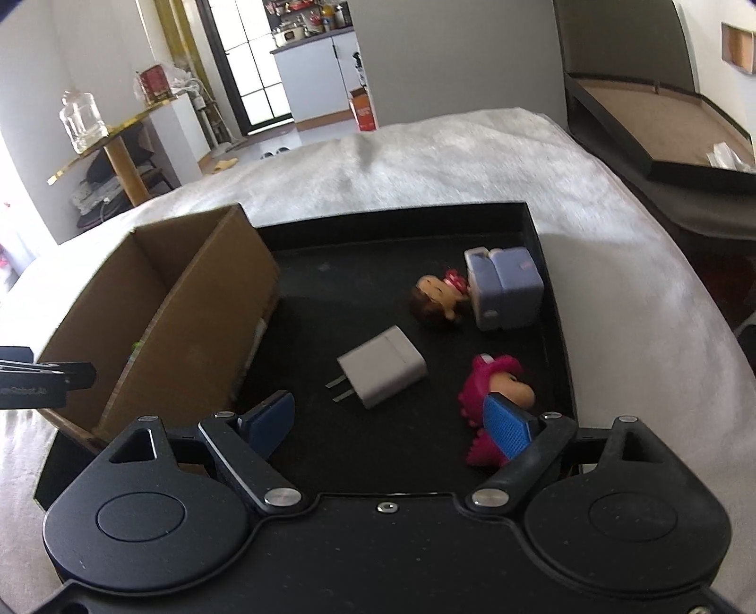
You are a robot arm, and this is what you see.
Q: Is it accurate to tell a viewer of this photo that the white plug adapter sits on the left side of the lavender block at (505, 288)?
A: Yes
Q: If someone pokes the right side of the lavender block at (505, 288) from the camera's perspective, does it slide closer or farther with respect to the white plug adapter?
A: Closer
